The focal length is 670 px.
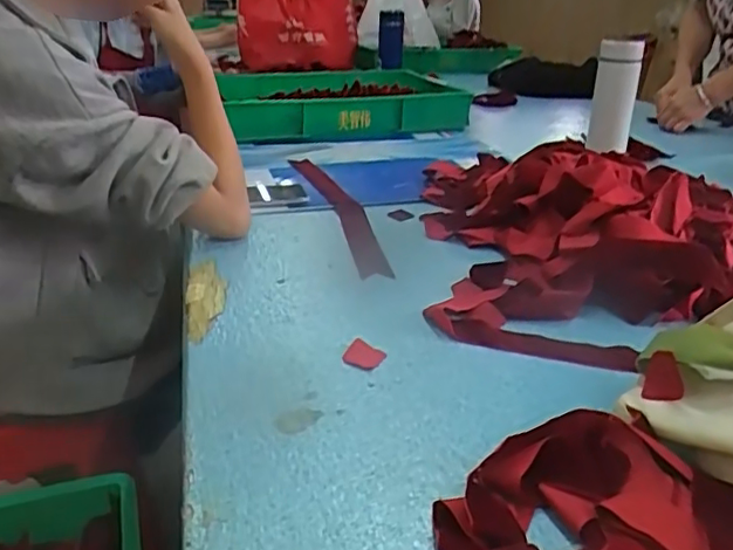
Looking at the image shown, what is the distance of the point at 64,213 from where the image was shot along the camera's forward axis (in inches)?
29.04

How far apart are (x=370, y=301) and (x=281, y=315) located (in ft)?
0.298

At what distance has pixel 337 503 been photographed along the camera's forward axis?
41.8cm

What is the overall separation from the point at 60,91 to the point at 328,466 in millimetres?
456

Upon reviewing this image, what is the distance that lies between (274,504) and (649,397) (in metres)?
0.266

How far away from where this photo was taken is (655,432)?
45.2 cm

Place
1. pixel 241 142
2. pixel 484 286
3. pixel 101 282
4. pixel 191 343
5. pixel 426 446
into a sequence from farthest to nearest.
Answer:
1. pixel 241 142
2. pixel 101 282
3. pixel 484 286
4. pixel 191 343
5. pixel 426 446

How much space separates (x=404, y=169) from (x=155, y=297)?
50.1 cm

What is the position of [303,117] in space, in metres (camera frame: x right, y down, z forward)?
(-0.120, -0.301, 1.284)

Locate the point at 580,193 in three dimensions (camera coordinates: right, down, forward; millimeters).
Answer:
(247, -94, 779)

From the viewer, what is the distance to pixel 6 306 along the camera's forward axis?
796 millimetres

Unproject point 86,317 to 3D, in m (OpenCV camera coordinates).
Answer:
(-0.350, 0.053, 0.837)

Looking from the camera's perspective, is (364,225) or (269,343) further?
(364,225)

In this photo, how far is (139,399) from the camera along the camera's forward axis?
35.39 inches

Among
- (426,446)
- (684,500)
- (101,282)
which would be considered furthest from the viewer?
(101,282)

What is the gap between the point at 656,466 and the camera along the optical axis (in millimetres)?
427

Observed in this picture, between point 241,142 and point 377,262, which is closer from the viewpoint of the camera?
point 377,262

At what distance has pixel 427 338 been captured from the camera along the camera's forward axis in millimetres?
616

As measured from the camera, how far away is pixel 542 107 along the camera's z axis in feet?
5.662

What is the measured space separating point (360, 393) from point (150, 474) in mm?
1100

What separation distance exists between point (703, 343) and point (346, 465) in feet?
0.831

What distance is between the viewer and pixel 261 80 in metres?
1.537
